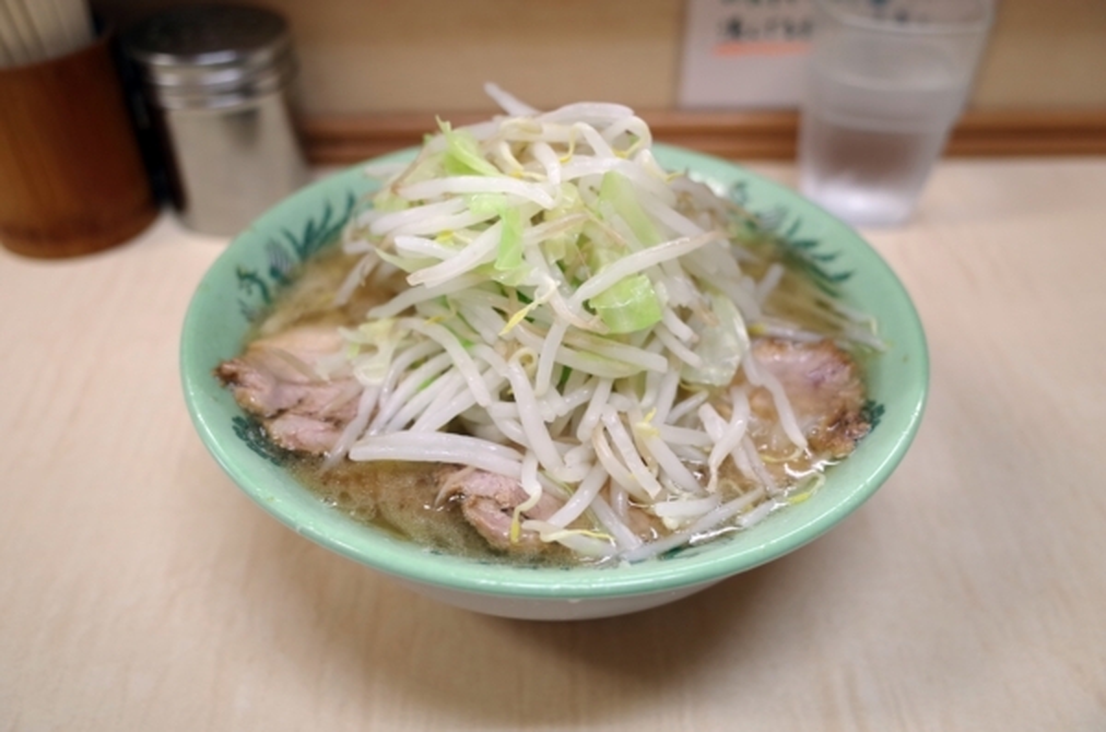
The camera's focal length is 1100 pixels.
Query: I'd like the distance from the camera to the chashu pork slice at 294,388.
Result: 34.4 centimeters
